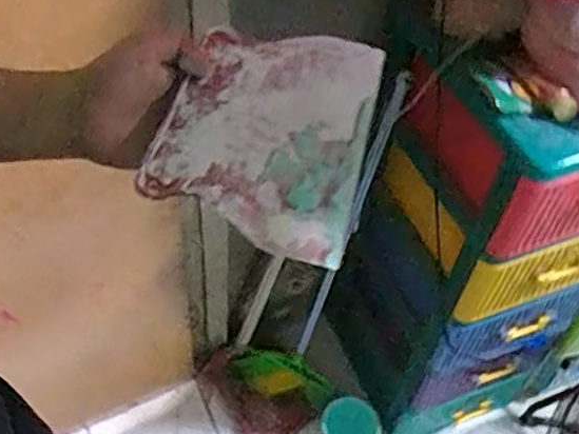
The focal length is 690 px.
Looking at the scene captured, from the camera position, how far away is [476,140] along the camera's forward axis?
3.983ft

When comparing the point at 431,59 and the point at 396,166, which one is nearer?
the point at 431,59

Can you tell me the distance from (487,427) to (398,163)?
2.991 ft

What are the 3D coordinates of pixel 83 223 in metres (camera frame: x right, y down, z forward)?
(-0.370, 0.012, 1.226)

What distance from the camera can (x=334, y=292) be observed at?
5.900ft

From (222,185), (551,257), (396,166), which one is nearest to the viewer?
(222,185)

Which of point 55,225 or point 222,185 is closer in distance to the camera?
point 222,185

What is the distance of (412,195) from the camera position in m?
1.42

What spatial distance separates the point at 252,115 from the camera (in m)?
0.50

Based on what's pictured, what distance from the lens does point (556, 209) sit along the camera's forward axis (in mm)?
1123

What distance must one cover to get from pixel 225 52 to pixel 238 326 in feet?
4.85

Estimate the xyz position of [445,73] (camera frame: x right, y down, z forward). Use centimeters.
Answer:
(26.6, -24.5, 117.0)

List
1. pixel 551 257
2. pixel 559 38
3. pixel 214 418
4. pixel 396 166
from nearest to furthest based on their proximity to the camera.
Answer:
pixel 559 38
pixel 551 257
pixel 396 166
pixel 214 418

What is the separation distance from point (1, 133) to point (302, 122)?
0.714ft

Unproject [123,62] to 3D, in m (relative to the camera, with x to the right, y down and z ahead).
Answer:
(-0.122, -0.113, 0.499)

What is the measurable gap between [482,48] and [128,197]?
679 millimetres

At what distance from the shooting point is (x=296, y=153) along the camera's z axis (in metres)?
0.48

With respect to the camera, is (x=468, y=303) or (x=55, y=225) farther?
(x=468, y=303)

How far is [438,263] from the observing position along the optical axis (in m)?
1.45

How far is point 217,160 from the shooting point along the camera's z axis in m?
0.47

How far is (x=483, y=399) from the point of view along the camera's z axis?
1.83 metres

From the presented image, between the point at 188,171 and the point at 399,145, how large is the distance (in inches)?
37.71

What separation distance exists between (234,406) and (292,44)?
1.49m
